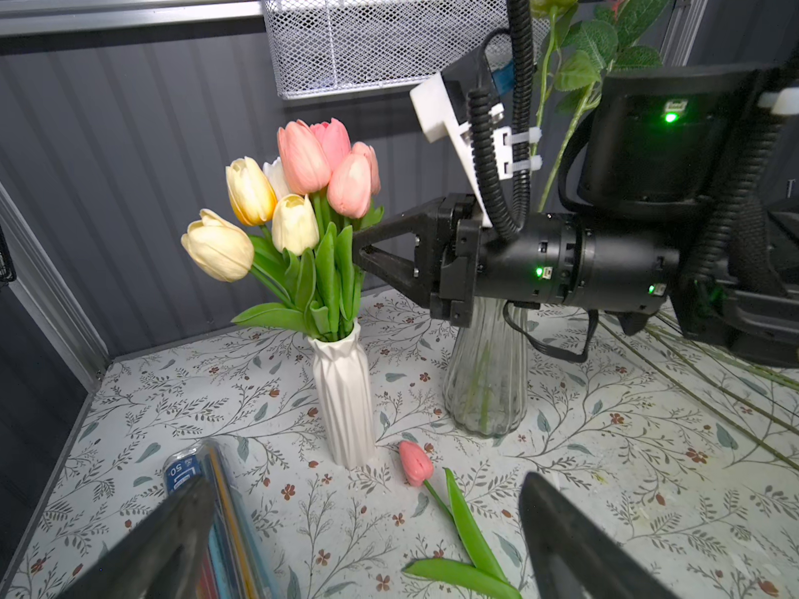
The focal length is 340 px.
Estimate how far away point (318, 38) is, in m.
0.412
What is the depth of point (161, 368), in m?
0.577
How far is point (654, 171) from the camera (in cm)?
16.1
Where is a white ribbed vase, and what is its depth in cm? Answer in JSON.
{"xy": [343, 394], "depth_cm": 33.2}
